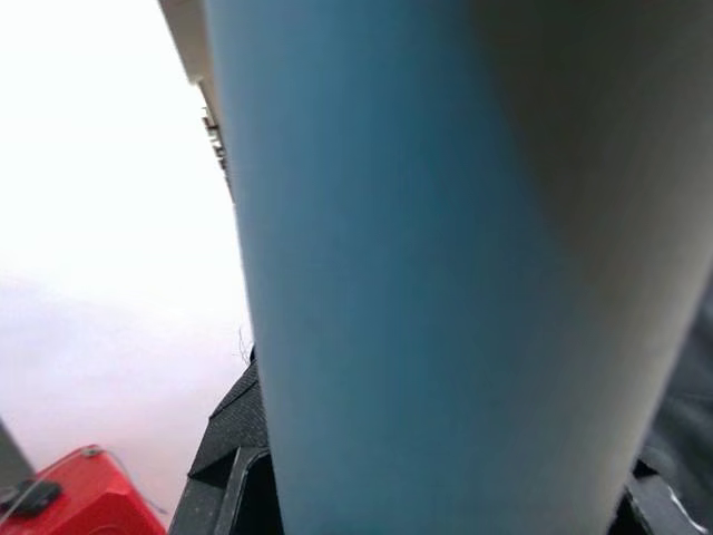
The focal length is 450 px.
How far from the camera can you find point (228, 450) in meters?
0.07

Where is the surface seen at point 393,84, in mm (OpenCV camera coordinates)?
(3, -14, 36)

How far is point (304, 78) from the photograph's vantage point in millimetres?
38

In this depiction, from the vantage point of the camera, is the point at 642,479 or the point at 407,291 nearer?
the point at 407,291

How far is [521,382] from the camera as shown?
0.04 metres

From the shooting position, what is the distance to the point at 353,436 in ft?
0.16

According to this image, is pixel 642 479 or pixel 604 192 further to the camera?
pixel 642 479

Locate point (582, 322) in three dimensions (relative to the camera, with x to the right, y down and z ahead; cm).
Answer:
(2.2, 0.6, 4.2)

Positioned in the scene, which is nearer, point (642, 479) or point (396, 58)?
point (396, 58)

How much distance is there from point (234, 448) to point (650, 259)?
59 mm

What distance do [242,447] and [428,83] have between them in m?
0.06

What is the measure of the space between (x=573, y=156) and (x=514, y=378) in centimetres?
2.1

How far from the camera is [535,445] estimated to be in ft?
0.16

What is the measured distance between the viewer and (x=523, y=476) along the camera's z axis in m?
0.05

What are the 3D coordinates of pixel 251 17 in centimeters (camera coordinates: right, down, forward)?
(-0.9, -2.1, 3.8)

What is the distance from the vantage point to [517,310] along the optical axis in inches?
1.59

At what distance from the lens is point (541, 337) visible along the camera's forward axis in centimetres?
4.2

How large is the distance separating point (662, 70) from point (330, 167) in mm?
28

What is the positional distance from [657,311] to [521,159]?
0.072 feet

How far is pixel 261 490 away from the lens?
0.06 meters
